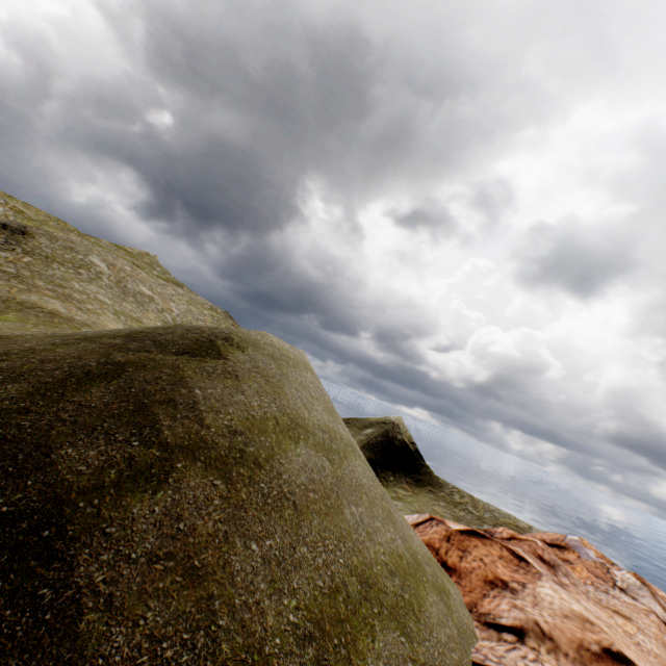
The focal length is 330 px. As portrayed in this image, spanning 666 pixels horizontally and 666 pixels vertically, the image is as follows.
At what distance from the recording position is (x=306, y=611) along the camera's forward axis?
5.17 m

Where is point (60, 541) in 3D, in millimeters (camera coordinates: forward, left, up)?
(4289, 3505, -2687)

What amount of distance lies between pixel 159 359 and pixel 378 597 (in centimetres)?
703

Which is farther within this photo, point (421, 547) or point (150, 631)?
point (421, 547)

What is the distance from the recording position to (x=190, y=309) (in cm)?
4053

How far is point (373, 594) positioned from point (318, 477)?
235cm

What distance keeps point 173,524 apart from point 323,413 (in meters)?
5.73

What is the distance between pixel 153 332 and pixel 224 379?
3631mm

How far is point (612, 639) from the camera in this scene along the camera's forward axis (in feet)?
30.6

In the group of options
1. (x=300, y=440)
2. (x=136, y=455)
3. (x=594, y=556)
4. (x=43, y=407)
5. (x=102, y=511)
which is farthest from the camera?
(x=594, y=556)

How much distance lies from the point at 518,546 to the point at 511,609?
5.17m

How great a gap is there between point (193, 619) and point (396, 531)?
20.0ft

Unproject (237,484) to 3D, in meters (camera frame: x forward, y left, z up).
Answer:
(5.99, 1.71, -2.72)

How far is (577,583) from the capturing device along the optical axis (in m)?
13.6

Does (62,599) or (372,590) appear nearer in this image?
(62,599)

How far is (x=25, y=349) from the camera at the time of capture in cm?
875

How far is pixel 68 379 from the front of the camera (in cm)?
710

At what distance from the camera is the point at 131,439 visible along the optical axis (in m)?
5.86

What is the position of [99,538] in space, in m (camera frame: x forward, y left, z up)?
(4.45, 3.12, -2.75)

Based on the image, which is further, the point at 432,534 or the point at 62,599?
the point at 432,534

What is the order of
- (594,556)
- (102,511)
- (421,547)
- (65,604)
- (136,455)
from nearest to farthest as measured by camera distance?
(65,604) → (102,511) → (136,455) → (421,547) → (594,556)

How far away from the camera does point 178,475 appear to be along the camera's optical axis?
5566mm

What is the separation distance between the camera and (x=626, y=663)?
8539mm
